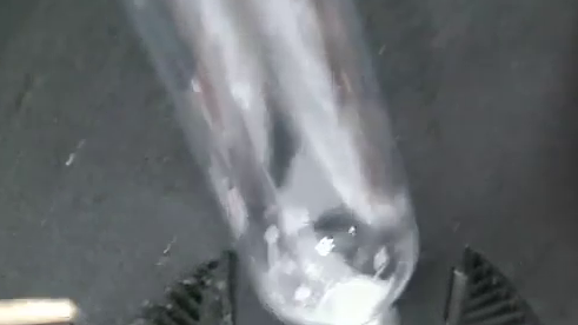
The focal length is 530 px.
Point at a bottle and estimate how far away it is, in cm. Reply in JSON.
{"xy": [241, 13], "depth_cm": 11.5}
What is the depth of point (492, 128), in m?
0.130
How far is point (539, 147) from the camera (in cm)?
13.1
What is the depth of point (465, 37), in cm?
12.0
